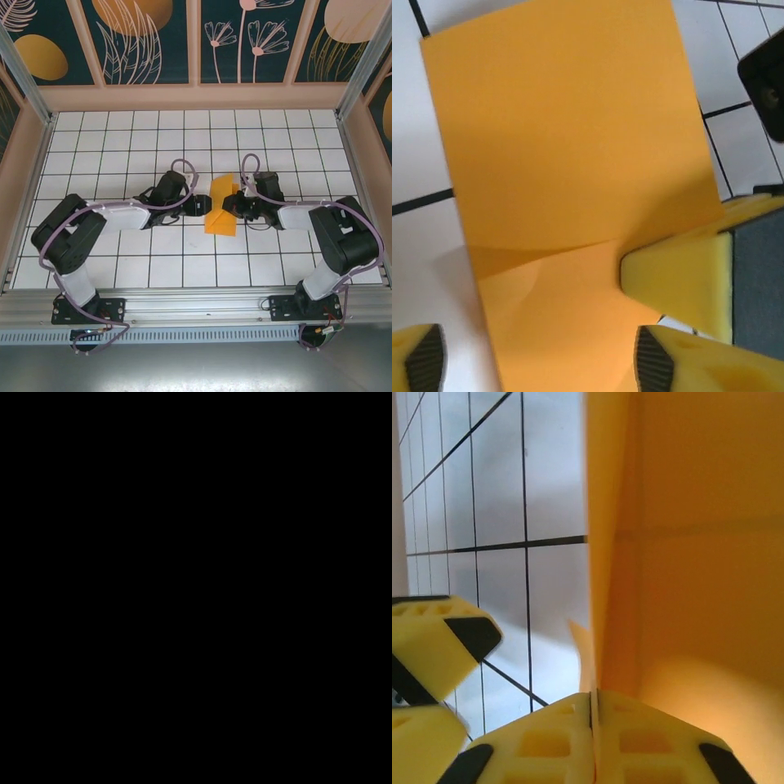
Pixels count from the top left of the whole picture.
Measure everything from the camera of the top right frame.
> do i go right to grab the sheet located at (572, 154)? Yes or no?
yes
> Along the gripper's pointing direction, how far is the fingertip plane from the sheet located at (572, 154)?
67 mm
